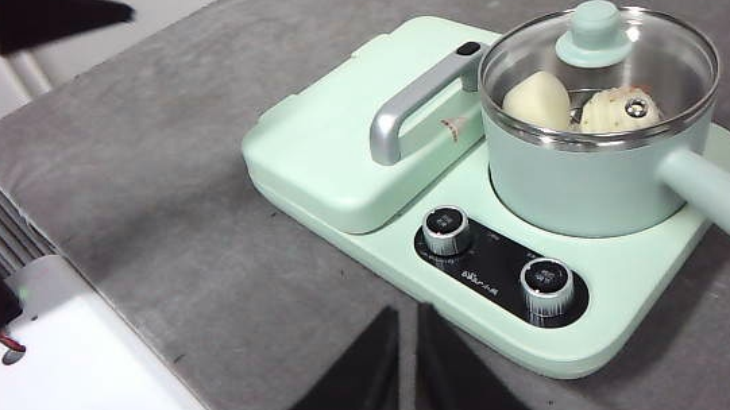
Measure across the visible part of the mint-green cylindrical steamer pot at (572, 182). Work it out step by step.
True size: about 16.0 cm
Edges: (631, 232), (660, 13)
Size in the image = sqrt((660 - 631)^2 + (232 - 13)^2) = 221 px
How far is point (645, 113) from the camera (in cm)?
39.8
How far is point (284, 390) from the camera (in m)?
0.442
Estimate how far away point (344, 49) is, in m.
0.794
